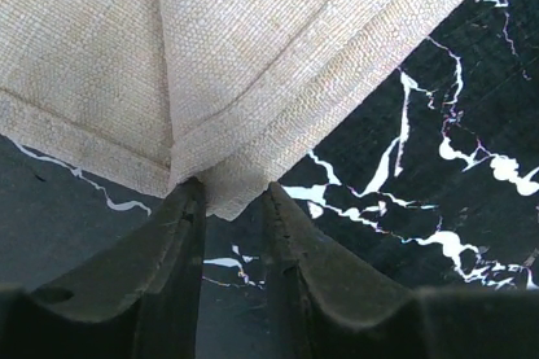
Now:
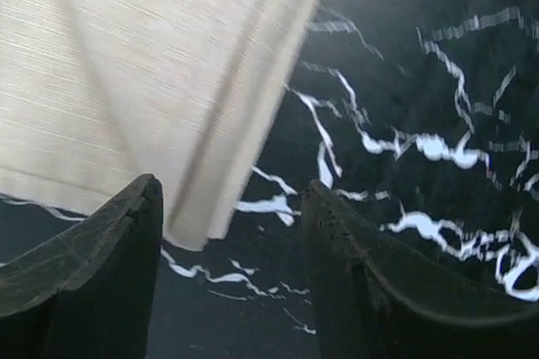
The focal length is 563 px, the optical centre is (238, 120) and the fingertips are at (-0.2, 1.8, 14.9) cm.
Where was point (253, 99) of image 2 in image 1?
[355, 69]
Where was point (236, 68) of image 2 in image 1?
[366, 29]
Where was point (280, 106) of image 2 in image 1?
[379, 85]
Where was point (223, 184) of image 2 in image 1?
[269, 161]
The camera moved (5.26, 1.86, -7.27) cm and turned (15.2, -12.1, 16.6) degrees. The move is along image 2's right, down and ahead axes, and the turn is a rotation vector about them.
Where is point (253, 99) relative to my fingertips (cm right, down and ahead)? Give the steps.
Same point in image 1: (355, 69)
Lens distortion: small
Without the rotation = (355, 69) rotated by (-15.2, 12.1, -16.6) degrees = (487, 167)
Disparity in x = 487 - 253 = 234 px
Pixels from centre = 487 - 238 = 249 px
Depth = (focal length * move right - pixels from centre * move ahead) / disparity = (563 * 5.26 - 249 * (-7.27)) / 234 = (2961.38 - (-1810.23)) / 234 = 4771.61 / 234 = 20.4 cm
Right of the camera = (x - centre x) * depth / focal length = (253 - 238) * 20.4 / 563 = 0.5 cm
Down from the camera = (y - centre y) * depth / focal length = (99 - 120) * 20.4 / 563 = -0.8 cm
Offset = (right, down, depth) - fingertips = (0.5, -0.8, 20.4) - (-0.2, 1.8, 14.9) = (0.7, -2.6, 5.5) cm
Would closing now pinch that exact spot? no
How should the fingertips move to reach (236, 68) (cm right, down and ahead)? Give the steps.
Same point in image 1: (366, 29)
Lens distortion: small
Without the rotation = (366, 29) rotated by (-15.2, 12.1, -16.6) degrees = (483, 124)
Disparity in x = 483 - 236 = 247 px
Pixels from centre = 483 - 238 = 245 px
Depth = (focal length * move right - pixels from centre * move ahead) / disparity = (563 * 5.26 - 245 * (-7.27)) / 247 = (2961.38 - (-1781.15)) / 247 = 4742.53 / 247 = 19.2 cm
Right of the camera = (x - centre x) * depth / focal length = (236 - 238) * 19.2 / 563 = -0.1 cm
Down from the camera = (y - centre y) * depth / focal length = (68 - 120) * 19.2 / 563 = -1.8 cm
Offset = (right, down, depth) - fingertips = (-0.1, -1.8, 19.2) - (-0.2, 1.8, 14.9) = (0.1, -3.6, 4.3) cm
Would closing now pinch that exact spot? no
